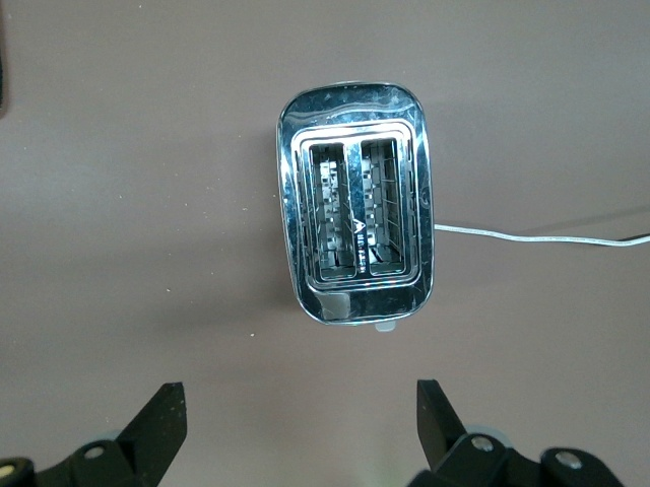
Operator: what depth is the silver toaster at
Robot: 39.8 cm
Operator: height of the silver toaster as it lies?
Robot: 18.1 cm
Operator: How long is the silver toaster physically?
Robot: 24.6 cm
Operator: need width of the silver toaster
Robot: 15.4 cm
